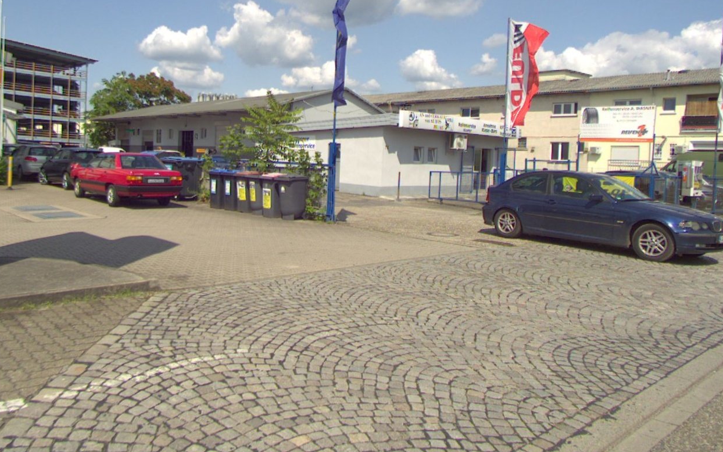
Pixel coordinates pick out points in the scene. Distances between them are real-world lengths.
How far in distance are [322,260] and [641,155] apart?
41.1m

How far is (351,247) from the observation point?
9831 mm

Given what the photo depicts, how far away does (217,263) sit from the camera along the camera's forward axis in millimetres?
7647

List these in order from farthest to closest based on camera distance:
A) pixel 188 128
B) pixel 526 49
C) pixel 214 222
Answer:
pixel 188 128 > pixel 526 49 > pixel 214 222

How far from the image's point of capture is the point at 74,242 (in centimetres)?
872

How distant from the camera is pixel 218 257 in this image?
8.25m

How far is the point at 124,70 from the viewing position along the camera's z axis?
68.6 meters

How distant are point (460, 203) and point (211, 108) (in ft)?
104

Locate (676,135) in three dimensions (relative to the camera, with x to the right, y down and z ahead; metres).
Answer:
(21.14, -6.05, 42.19)

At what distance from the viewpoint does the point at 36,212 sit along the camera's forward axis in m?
12.4

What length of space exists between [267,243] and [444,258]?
2930mm

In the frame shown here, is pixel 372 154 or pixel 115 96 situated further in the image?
pixel 115 96

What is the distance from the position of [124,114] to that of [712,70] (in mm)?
54201

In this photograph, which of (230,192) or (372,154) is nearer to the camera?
(230,192)

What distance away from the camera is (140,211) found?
1375 cm

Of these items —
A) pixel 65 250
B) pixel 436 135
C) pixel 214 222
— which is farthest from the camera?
pixel 436 135

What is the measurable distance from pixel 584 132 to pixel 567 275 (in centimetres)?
1080

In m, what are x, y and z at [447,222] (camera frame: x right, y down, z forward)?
(2.11, -0.10, 14.97)

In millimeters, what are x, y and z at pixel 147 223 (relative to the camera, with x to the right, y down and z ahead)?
(-4479, -16, 11686)

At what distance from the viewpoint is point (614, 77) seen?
4756 cm

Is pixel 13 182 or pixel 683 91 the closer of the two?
pixel 13 182

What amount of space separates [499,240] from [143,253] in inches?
265

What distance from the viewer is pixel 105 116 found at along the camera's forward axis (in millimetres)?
62314
